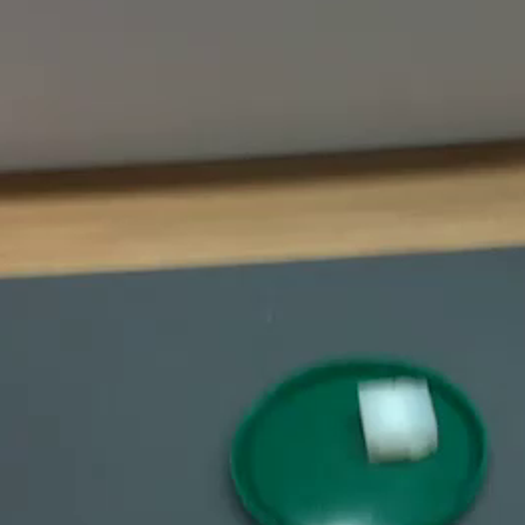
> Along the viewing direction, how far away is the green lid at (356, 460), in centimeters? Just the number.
41.5
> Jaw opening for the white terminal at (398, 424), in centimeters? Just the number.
2.6
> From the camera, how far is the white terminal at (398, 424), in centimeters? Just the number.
42.2
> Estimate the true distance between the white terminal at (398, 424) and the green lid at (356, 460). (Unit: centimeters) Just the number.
2.0
